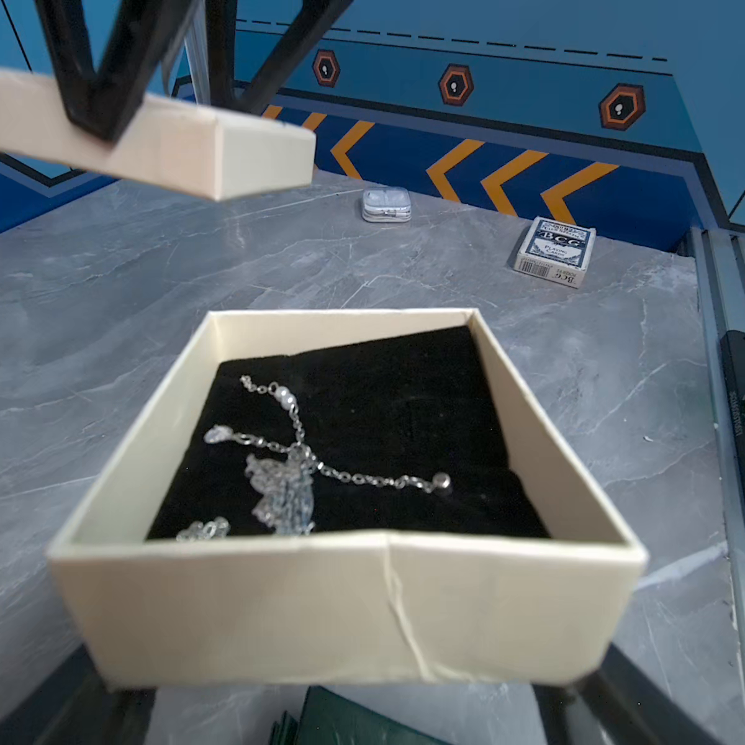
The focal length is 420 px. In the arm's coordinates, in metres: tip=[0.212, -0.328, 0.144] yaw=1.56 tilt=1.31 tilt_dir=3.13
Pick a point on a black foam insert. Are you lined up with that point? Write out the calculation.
Black foam insert: at (395, 399)
Going straight down, the gripper lands at: (341, 706)
Offset right in the image ≈ 0.013 m
Offset up in the image ≈ 0.043 m
Image right, in the arm's axes = (cos(yaw), sin(yaw)) = (cos(1.56), sin(1.56)) = (0.011, 1.000)
Image up, in the arm's axes = (-sin(yaw), cos(yaw)) = (-1.000, 0.011)
Move = offset right · image right + offset up · image up = 0.013 · (0.011, 1.000) + 0.043 · (-1.000, 0.011) = (-0.043, 0.013) m
Goal = tip + move = (0.212, -0.328) + (-0.043, 0.013) = (0.169, -0.315) m
Length of the move = √((-0.043)² + 0.013²) = 0.045 m
Lined up (within 0.02 m)? 0.045 ≥ 0.02, so no
